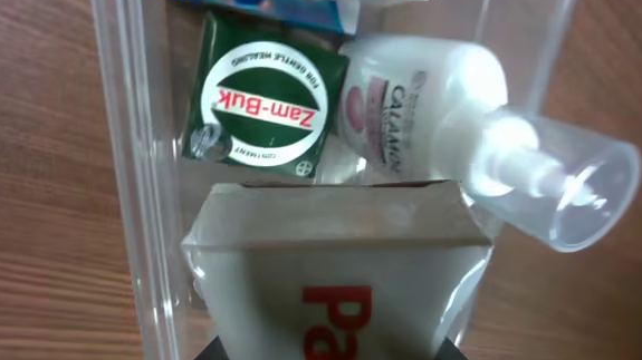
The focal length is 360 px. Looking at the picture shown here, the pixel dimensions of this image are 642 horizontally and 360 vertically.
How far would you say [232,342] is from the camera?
0.209 ft

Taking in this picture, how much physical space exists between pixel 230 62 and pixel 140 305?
0.152 meters

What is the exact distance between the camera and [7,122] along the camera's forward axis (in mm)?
159

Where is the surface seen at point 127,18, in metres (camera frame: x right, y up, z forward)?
(-0.083, 0.069, 0.159)

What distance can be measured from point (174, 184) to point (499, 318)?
32.7 centimetres

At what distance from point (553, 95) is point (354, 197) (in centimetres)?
25.6

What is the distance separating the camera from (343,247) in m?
0.059

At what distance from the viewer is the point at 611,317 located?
436 millimetres

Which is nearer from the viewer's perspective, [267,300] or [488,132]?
[267,300]

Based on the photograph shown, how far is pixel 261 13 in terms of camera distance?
0.147 metres

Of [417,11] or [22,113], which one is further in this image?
[417,11]

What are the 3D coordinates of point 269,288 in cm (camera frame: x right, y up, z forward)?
(-0.8, -1.8, 6.0)

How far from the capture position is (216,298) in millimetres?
61

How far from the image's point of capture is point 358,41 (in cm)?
16.8

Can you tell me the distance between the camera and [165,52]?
0.168 metres

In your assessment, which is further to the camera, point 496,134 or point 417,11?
point 417,11

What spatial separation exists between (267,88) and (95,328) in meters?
0.171

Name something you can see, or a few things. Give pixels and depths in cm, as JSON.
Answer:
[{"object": "Zam-Buk pack", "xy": [266, 107], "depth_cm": 16.3}, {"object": "white box", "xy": [335, 264], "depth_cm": 5.9}]
